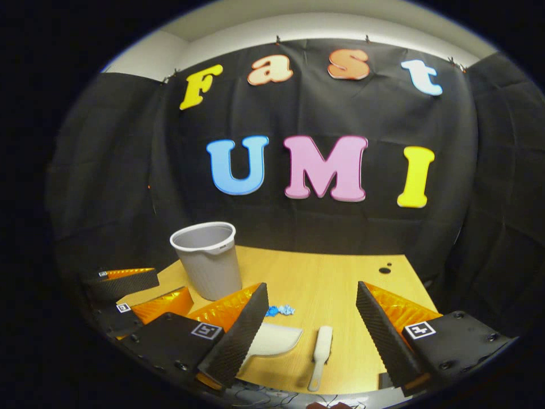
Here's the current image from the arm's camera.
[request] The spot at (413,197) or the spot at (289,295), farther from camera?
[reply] The spot at (413,197)
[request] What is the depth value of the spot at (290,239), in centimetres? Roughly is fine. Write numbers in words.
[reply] Eighty-seven centimetres
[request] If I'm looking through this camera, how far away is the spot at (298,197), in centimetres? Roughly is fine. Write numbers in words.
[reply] Seventy-nine centimetres
